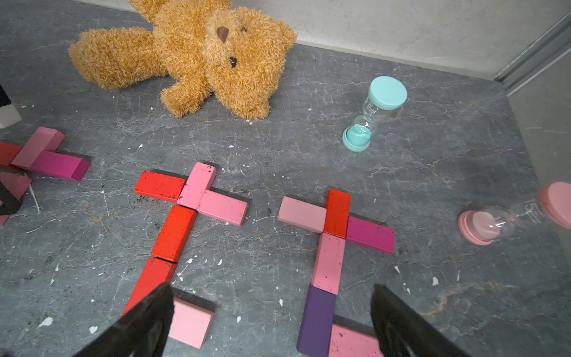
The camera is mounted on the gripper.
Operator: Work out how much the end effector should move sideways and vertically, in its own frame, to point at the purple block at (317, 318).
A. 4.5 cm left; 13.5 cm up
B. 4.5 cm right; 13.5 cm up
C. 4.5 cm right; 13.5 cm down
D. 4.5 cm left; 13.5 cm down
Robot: C. 4.5 cm right; 13.5 cm down
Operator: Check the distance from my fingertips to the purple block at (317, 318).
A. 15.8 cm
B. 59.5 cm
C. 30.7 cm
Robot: A. 15.8 cm
